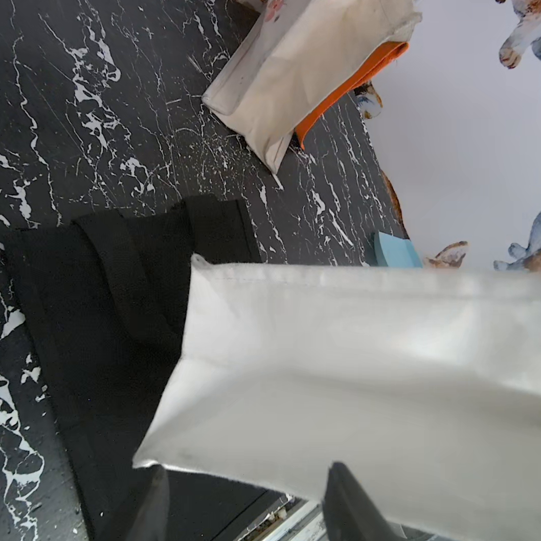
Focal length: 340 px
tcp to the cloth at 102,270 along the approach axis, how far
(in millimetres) 226 mm
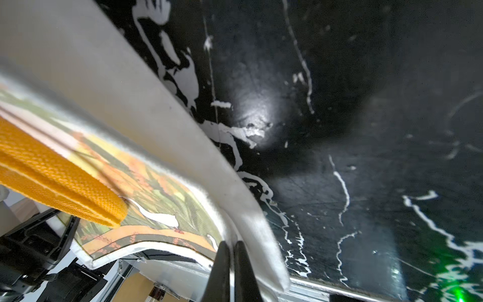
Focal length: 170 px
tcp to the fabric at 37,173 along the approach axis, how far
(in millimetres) 28 mm
